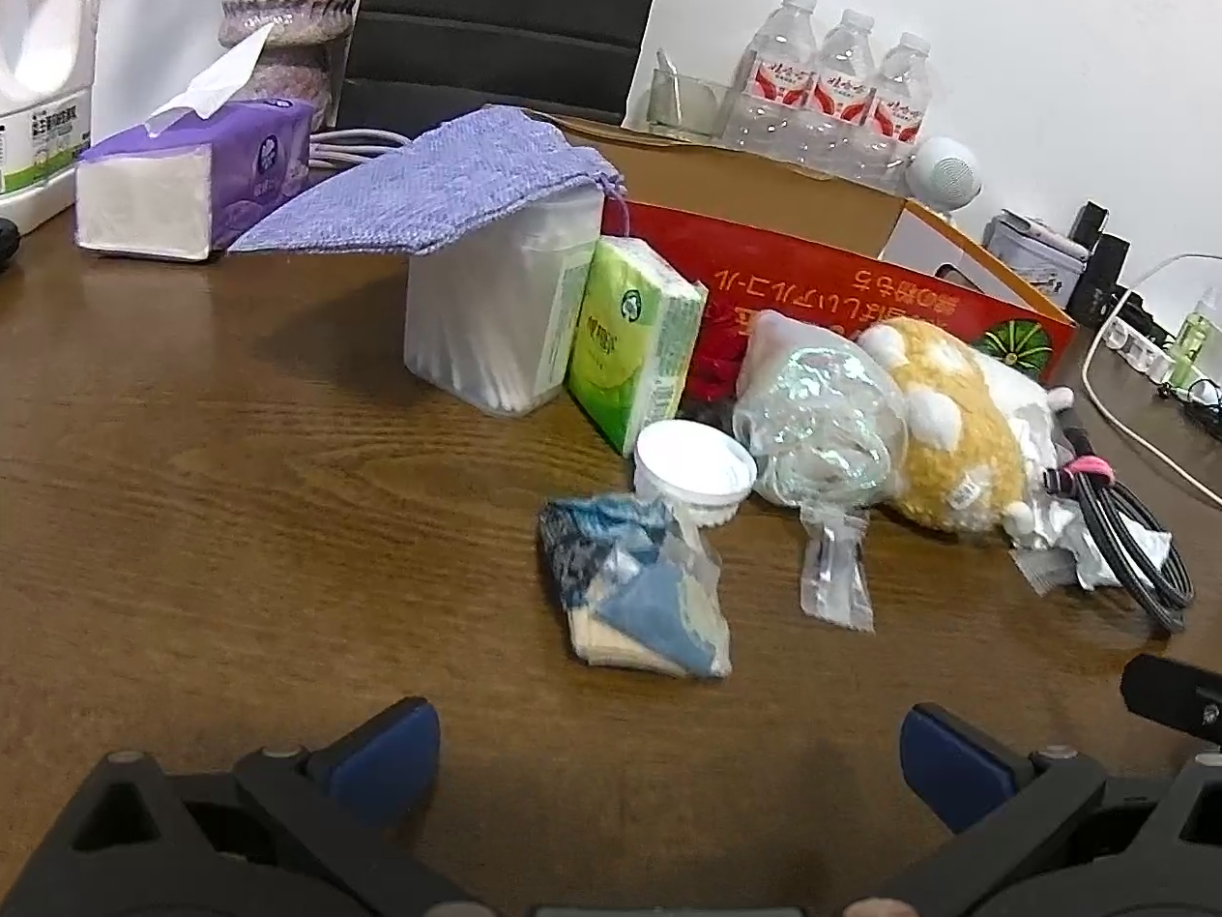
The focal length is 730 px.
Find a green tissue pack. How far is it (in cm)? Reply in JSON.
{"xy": [640, 313], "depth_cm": 22.2}
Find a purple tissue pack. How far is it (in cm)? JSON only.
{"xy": [184, 192], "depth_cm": 26.9}
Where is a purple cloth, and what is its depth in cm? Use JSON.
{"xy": [490, 161], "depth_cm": 21.1}
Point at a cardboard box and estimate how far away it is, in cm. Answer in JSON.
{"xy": [845, 256], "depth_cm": 29.4}
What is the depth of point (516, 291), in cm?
22.2
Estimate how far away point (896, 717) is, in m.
0.192
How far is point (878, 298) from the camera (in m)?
0.309
